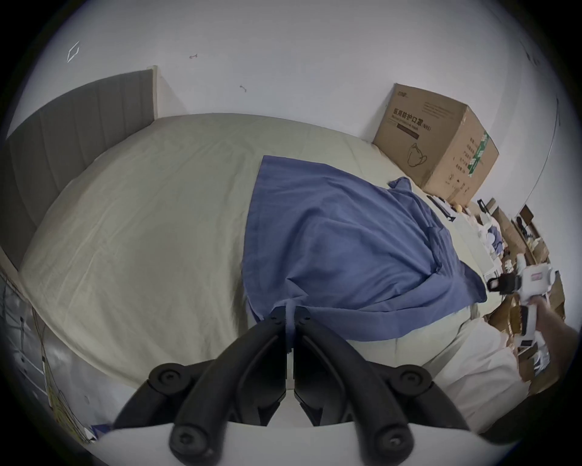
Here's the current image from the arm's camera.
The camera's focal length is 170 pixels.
Which one is less deep in the scene, the spot at (266, 218) or the spot at (417, 149)? Answer: the spot at (266, 218)
Depth reading at the spot at (437, 268)? Answer: 28.0 cm
what's the real distance the spot at (323, 225) to the spot at (354, 247) Answer: 6.3 cm
Can you tell how far the spot at (354, 247) is from the camera? Answer: 27.1 cm
What distance separates the spot at (323, 225) from the camera? Answer: 28.5 cm
Can you see whether the spot at (275, 264) or the spot at (196, 186) is farther from the camera? Answer: the spot at (196, 186)
How much is the distance from the spot at (266, 218) to the spot at (275, 264)? Answer: 8.9 cm
